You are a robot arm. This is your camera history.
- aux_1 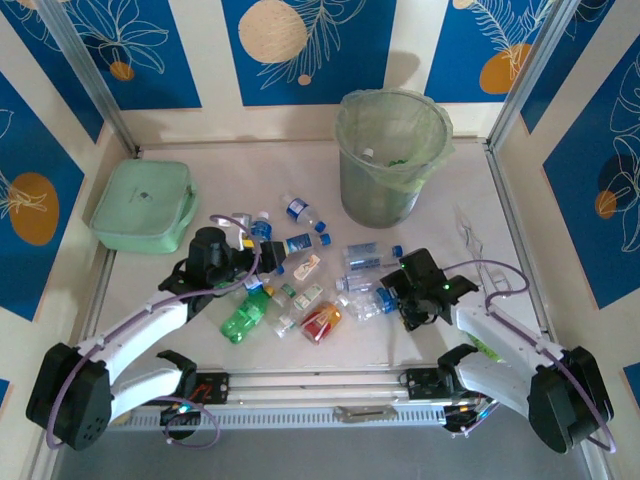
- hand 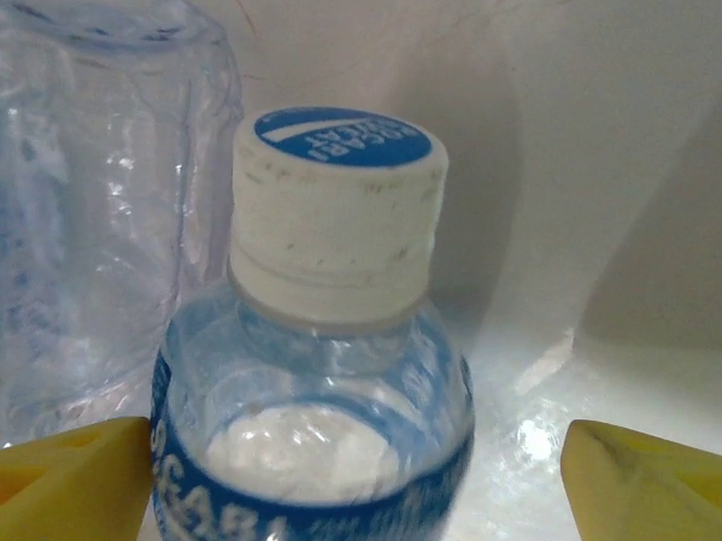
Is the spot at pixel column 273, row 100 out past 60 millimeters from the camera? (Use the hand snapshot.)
yes

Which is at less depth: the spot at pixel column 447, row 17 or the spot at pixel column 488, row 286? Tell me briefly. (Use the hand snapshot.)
That's the spot at pixel column 447, row 17.

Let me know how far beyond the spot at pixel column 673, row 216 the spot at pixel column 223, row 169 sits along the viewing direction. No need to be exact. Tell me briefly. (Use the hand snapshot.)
The gap is 34 millimeters.

